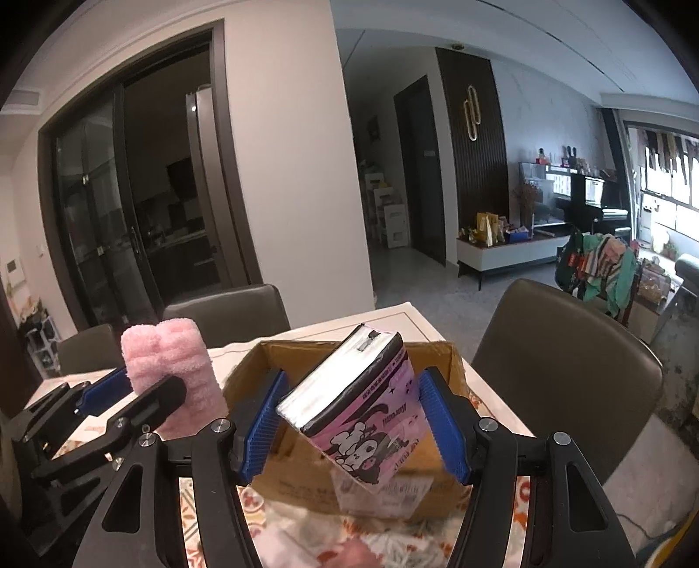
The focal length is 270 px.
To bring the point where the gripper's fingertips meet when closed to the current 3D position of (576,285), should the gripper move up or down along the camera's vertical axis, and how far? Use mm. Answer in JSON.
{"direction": "up", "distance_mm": 106}

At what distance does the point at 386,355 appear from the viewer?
9.8cm

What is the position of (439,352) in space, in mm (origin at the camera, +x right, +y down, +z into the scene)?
(92, 55, 274)

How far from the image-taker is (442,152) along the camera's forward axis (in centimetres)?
217.9

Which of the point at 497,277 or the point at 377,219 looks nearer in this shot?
the point at 497,277

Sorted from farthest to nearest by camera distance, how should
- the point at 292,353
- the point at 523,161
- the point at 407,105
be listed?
1. the point at 407,105
2. the point at 523,161
3. the point at 292,353

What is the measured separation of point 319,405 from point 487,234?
230.8cm

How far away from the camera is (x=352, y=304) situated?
60.83 inches

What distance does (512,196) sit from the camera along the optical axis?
2254 mm

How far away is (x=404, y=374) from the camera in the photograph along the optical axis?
106 millimetres

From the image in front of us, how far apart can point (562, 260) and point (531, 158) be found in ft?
6.77

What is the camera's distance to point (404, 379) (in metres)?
0.11

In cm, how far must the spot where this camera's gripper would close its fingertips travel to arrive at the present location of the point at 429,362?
17.5

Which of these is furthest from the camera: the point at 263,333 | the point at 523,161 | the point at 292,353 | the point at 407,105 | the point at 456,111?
the point at 407,105

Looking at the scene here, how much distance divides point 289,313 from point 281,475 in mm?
1322

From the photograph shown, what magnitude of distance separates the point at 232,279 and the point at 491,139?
2.52m

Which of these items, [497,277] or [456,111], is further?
[497,277]

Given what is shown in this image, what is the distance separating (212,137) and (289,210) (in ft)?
2.04

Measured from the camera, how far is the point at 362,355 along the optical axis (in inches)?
3.95

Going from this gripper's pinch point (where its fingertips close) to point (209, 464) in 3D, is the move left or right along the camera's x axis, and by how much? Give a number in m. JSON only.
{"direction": "left", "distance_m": 0.039}

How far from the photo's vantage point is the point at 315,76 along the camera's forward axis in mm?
978

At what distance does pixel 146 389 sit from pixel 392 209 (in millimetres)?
3533

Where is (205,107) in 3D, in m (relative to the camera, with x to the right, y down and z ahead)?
(-0.832, -1.092, 1.052)

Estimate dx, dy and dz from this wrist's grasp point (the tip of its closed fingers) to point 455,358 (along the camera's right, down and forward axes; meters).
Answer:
(0.100, 0.020, 0.121)

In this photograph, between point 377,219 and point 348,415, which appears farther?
point 377,219

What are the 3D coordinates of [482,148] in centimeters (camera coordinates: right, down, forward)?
(120.9, -142.8, 201.6)

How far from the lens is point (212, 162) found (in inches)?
46.11
